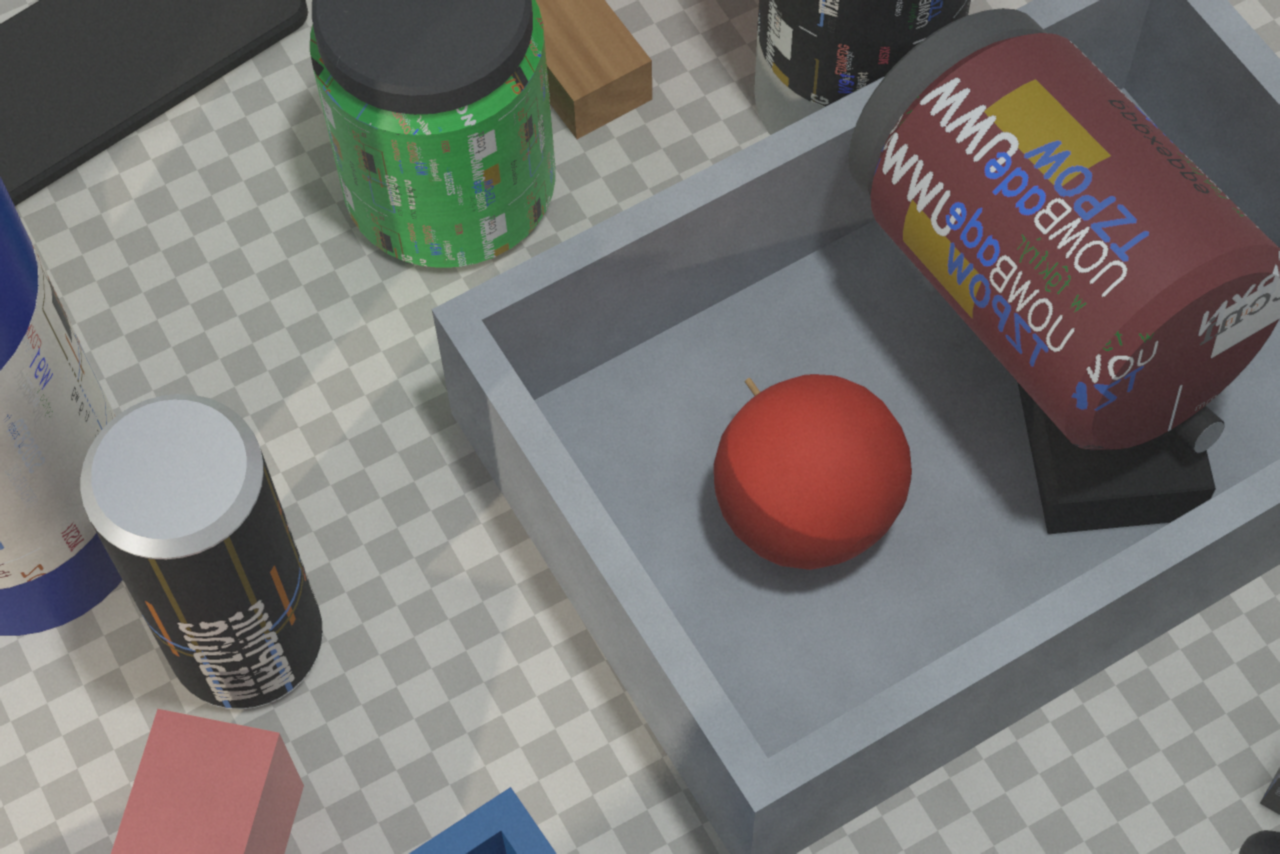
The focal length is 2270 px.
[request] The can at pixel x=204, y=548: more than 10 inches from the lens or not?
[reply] yes
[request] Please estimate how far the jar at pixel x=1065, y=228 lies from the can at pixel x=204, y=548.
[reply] about 10.9 inches
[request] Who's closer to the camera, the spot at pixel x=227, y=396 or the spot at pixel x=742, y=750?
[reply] the spot at pixel x=742, y=750
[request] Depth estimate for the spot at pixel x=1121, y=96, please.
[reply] about 28.9 inches
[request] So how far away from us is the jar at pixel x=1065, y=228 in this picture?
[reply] about 27.4 inches
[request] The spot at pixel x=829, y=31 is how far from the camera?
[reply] about 30.9 inches
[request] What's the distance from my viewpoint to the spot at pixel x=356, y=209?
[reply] about 32.6 inches
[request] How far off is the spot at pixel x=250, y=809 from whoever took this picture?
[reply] about 27.3 inches
